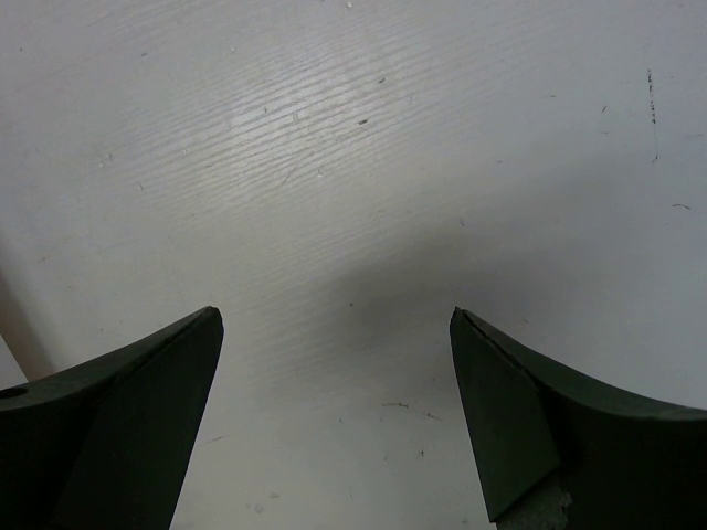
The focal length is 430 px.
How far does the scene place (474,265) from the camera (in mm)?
235

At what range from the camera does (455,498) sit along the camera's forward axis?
0.882 ft

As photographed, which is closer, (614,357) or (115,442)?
(115,442)

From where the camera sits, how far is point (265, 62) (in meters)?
0.219

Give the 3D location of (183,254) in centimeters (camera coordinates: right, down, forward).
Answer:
(-9.6, -1.0, 24.4)

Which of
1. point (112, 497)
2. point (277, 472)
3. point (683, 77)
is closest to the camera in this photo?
point (112, 497)

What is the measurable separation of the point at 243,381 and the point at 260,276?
0.219 ft

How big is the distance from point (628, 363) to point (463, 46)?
0.194 m

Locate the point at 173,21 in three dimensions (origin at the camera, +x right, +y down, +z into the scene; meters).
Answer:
(-0.091, -0.127, 0.217)

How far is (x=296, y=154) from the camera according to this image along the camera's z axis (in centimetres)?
22.8

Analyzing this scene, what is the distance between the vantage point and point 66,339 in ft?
0.857

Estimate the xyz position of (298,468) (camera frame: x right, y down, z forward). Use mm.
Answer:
(-35, 124, 271)

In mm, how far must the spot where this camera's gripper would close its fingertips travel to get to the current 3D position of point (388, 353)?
108

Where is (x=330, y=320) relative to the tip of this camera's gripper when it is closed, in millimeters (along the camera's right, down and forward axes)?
(-7, 11, 98)

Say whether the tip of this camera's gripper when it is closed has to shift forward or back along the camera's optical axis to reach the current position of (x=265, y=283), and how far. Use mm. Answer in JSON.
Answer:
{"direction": "forward", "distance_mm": 96}

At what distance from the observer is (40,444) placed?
64mm

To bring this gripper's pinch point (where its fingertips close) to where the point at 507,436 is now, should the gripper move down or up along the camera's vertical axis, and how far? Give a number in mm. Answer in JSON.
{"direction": "down", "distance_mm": 21}

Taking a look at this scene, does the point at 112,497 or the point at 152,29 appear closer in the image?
the point at 112,497

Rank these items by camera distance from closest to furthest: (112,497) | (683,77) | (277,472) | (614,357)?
(112,497)
(683,77)
(614,357)
(277,472)

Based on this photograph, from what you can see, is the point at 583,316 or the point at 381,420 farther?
the point at 381,420

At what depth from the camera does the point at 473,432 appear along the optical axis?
0.126 meters

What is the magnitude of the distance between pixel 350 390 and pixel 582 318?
0.450 feet

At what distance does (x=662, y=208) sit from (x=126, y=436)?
0.836 ft

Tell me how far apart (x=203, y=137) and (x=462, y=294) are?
0.163 metres

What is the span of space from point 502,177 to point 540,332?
89 millimetres

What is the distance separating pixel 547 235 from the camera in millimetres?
229

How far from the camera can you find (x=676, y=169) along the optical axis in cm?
21.7
